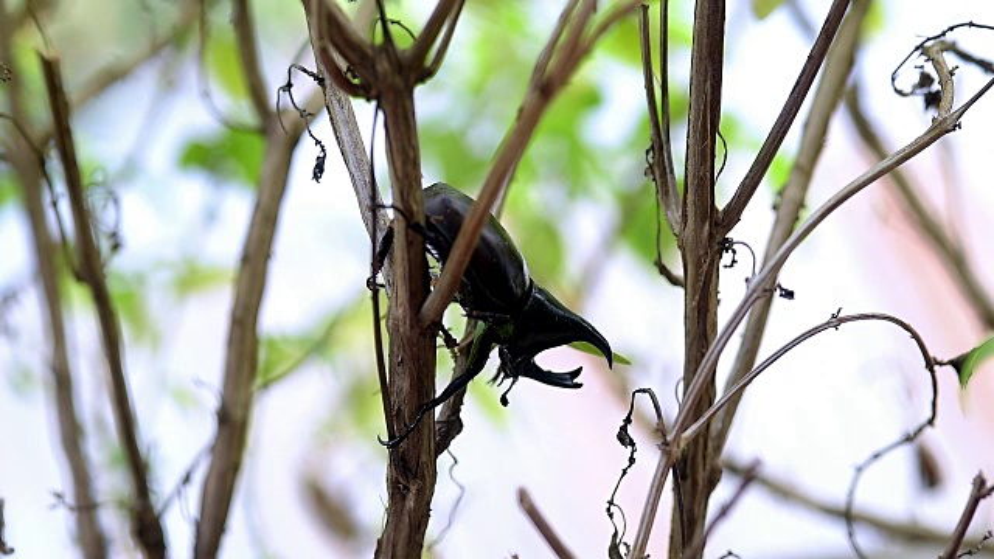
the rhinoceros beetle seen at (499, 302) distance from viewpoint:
33.5 cm
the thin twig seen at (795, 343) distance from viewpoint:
37.1 cm
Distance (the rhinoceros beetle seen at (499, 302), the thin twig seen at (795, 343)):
7.8 cm
